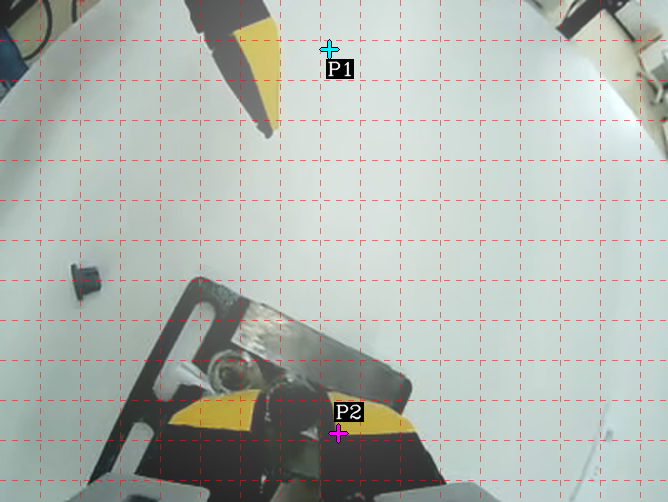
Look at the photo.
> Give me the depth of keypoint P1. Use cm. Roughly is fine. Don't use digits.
twenty-four centimetres
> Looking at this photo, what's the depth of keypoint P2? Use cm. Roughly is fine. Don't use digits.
nine centimetres
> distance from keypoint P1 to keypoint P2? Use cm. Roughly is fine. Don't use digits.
twenty-five centimetres
